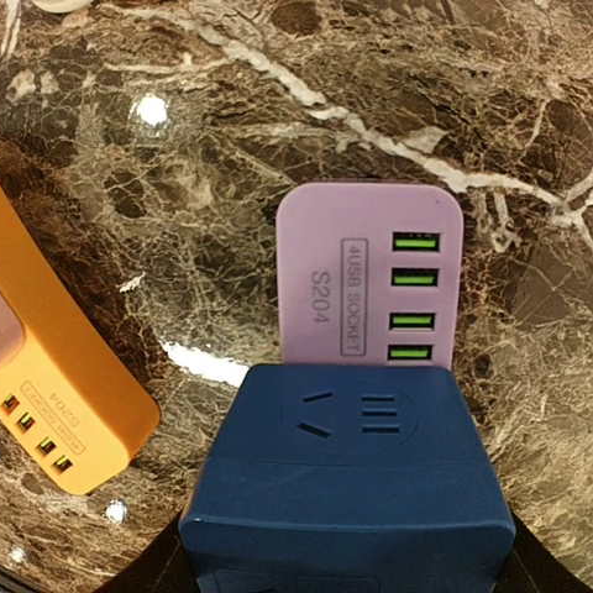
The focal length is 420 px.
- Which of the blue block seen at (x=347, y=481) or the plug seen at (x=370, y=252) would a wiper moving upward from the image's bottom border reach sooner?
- The blue block.
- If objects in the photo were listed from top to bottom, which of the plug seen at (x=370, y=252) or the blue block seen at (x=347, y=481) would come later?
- The blue block.
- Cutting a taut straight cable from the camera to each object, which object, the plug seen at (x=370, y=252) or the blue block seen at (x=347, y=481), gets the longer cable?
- The plug.
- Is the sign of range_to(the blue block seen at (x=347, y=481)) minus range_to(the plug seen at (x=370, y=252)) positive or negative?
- Negative.
